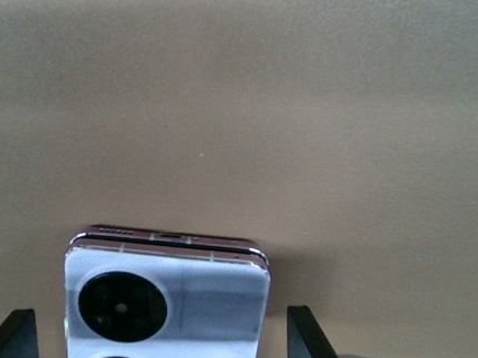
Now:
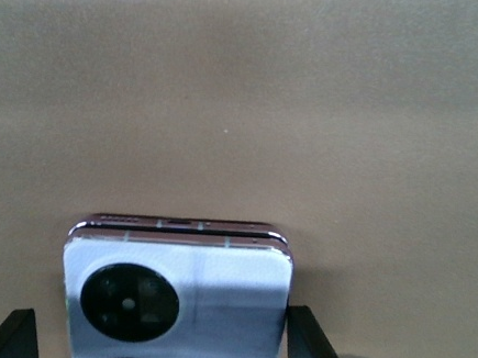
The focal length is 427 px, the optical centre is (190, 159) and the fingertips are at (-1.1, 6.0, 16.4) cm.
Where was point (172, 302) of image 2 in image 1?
[161, 308]
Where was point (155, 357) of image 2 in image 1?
[144, 356]
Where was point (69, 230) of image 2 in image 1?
[70, 239]
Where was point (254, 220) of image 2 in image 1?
[238, 234]
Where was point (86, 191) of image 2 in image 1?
[85, 198]
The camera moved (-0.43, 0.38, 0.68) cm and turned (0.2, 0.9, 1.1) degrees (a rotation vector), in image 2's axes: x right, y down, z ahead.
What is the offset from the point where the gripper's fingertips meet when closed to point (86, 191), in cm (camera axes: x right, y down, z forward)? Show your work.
In image 1: (85, 198)
Lens distortion: small, but the point shifts too little to triangulate reliably
Estimated depth ≈ 14.6 cm
Right of the camera = (x - centre x) · depth / focal length = (86 - 190) · 14.6 / 427 = -3.6 cm
Down from the camera = (y - centre y) · depth / focal length = (191 - 159) · 14.6 / 427 = 1.1 cm
Offset = (right, down, depth) - fingertips = (-3.6, 1.1, 14.6) - (-1.1, 6.0, 16.4) = (-2.5, -4.9, -1.8) cm
Would closing now pinch that exact spot? no
